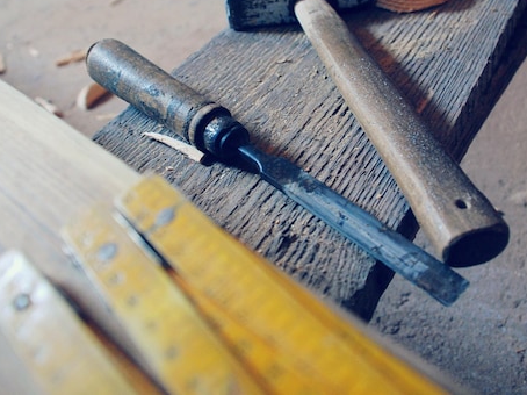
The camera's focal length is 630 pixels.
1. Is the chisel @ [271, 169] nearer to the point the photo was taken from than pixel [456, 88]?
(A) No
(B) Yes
B
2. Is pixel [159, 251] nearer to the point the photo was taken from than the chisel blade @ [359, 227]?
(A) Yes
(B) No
A
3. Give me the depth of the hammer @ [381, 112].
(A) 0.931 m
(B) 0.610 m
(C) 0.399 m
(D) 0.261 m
C
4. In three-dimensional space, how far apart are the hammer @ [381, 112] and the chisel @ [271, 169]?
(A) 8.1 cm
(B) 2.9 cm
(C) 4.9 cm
A
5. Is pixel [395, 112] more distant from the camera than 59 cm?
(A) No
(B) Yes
A
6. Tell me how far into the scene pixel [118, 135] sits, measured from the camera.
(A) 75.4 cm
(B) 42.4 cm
B
